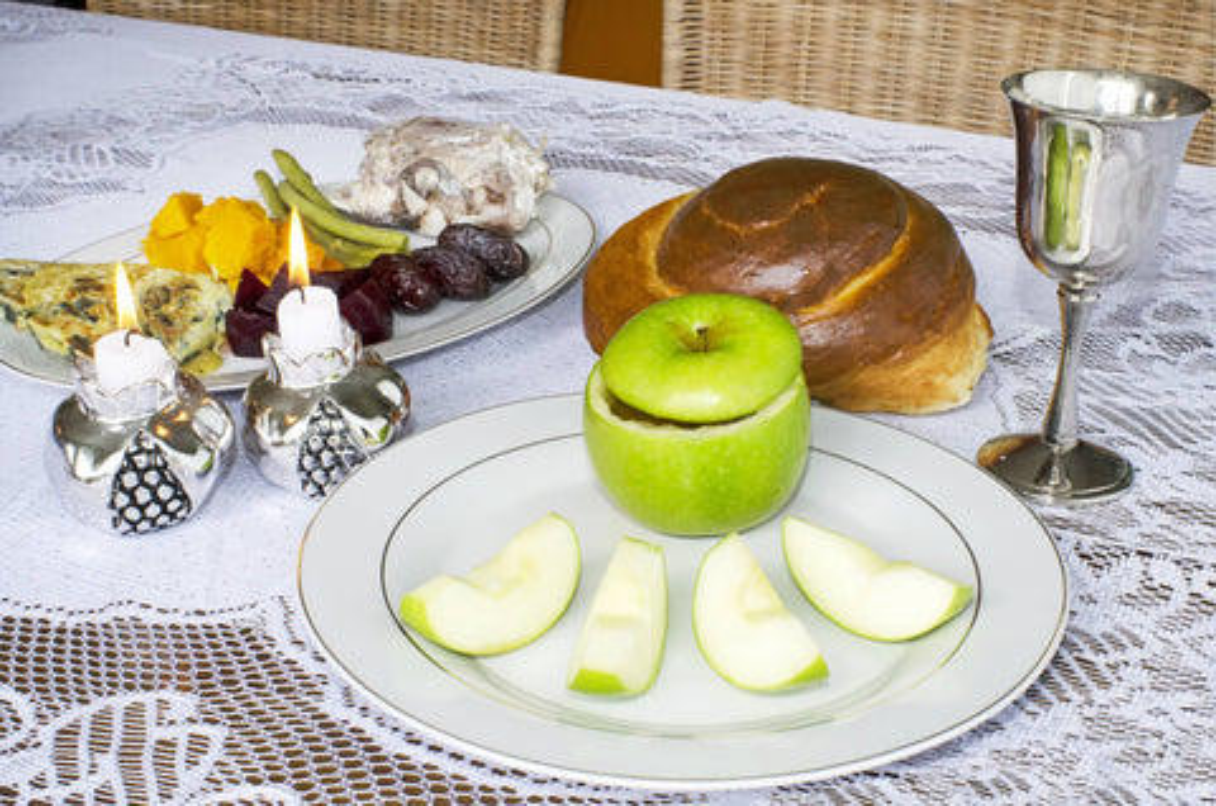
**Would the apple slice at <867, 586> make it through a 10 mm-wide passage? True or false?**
false

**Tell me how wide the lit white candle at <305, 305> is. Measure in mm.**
I'd estimate 23 mm.

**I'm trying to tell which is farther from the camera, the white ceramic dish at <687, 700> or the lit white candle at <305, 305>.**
The lit white candle sits farther back.

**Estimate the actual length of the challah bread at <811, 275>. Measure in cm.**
16.0 cm or so.

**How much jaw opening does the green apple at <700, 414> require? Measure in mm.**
The green apple at <700, 414>: about 83 mm.

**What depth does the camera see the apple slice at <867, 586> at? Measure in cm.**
About 67.5 cm from the camera.

